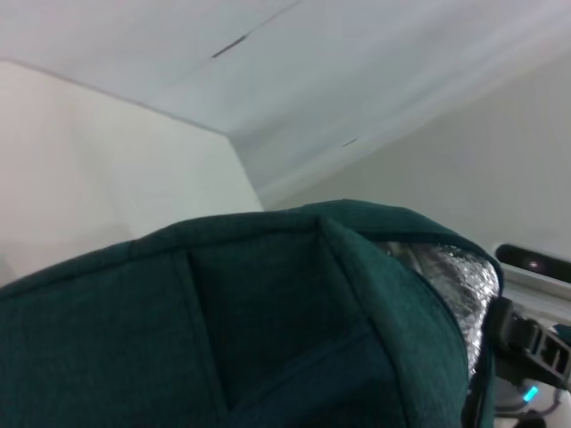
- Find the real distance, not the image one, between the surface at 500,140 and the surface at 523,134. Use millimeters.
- Around 54 mm, point to point.
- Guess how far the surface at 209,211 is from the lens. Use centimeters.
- Its depth is about 64.7 cm.
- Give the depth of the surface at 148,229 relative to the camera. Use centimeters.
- That's 49.6 cm.
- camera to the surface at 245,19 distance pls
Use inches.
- That's 20.5 in.
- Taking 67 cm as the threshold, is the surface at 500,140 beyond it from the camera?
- yes
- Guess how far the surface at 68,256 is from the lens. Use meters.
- About 0.380 m.
